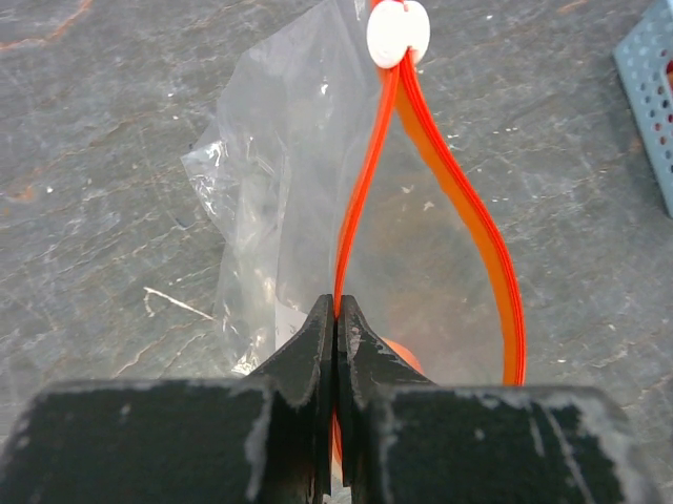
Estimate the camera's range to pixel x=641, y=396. 35.3 centimetres
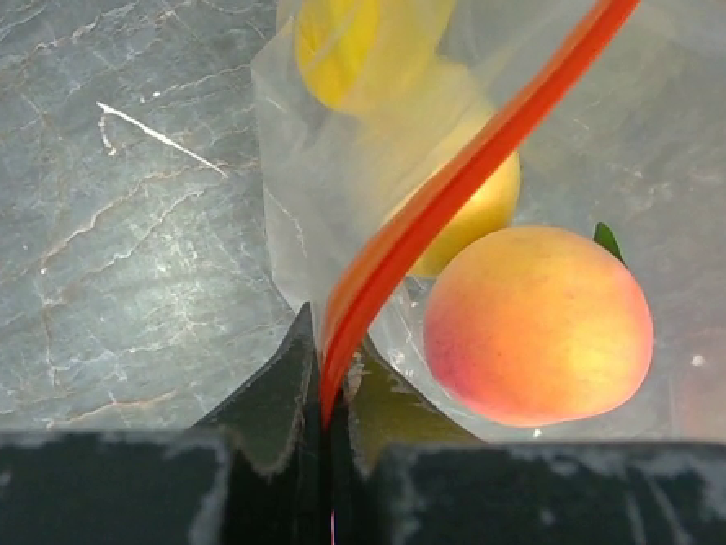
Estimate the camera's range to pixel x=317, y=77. 27.7 centimetres
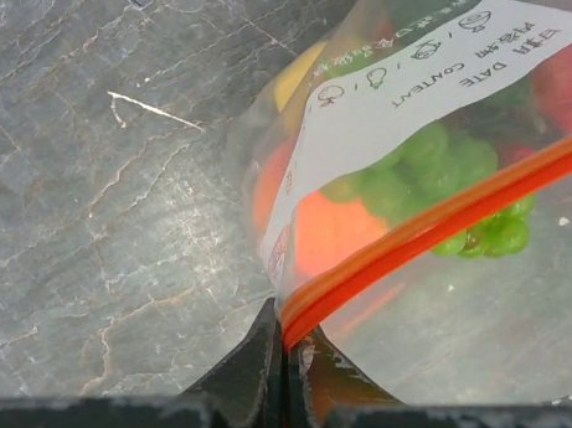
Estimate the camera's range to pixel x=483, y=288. 36.8 centimetres
